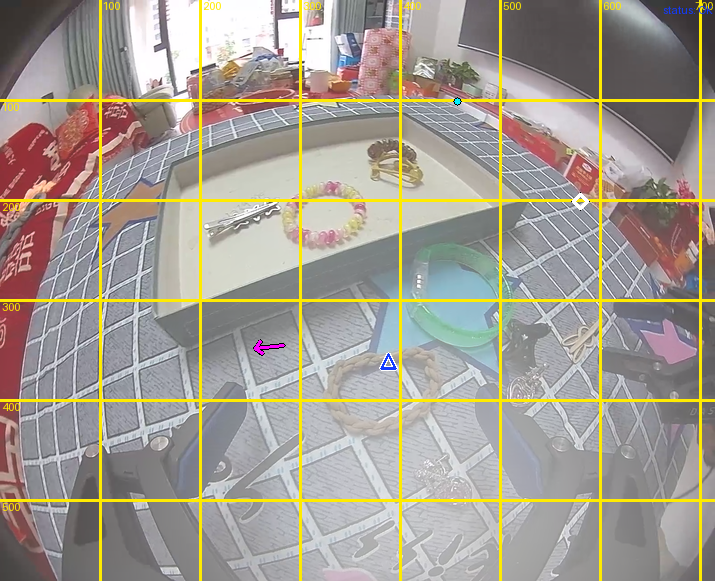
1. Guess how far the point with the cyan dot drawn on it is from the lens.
Approx. 1.609 metres
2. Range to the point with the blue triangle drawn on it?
Approx. 0.149 metres
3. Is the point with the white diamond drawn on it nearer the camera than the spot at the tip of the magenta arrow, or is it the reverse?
The spot at the tip of the magenta arrow
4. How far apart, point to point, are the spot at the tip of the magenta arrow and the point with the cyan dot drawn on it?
Approx. 2.322 metres
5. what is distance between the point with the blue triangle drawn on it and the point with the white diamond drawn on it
Approx. 0.377 metres
